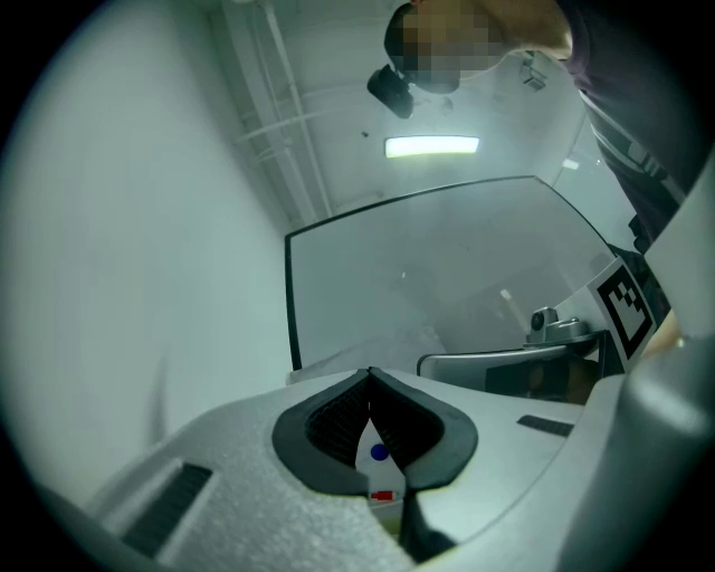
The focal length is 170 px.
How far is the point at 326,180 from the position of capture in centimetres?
203.2

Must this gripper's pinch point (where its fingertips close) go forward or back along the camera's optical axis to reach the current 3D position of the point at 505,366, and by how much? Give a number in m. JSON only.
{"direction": "back", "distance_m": 0.025}

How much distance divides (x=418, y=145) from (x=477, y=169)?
1888 millimetres

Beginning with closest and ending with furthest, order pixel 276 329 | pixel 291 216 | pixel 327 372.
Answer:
pixel 327 372
pixel 276 329
pixel 291 216

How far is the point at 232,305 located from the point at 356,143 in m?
2.22

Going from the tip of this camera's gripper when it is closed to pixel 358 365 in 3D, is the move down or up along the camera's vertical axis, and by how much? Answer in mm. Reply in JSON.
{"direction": "down", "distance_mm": 83}

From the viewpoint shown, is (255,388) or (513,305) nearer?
(513,305)

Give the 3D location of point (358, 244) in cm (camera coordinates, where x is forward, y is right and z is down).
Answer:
(44.0, -0.6, -11.3)

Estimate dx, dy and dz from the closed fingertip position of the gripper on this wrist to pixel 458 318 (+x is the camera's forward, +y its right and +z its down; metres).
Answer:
(0.187, 0.181, 0.009)

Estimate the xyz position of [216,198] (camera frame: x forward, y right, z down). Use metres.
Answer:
(0.732, -0.828, -0.508)

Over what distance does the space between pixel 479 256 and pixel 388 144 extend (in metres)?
1.54

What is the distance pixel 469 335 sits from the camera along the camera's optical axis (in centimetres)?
27.7

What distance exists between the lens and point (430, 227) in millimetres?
428

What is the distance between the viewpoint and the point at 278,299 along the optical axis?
4.253 ft

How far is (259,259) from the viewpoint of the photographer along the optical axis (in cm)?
115.7

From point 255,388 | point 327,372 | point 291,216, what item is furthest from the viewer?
point 291,216

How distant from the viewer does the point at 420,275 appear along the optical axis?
36.1 centimetres

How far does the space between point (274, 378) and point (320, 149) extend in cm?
235.7

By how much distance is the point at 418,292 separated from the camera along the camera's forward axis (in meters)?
0.34

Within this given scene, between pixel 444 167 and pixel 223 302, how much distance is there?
3186mm

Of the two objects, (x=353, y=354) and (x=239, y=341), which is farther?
(x=239, y=341)

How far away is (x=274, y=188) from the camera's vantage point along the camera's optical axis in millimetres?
1836

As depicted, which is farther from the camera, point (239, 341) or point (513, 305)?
point (239, 341)

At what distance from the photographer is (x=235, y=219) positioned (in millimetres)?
915

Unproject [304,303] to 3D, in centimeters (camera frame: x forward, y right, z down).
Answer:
(37.6, -12.9, 3.9)

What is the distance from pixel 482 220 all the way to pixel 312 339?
549 mm

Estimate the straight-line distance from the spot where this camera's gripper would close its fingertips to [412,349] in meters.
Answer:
0.18
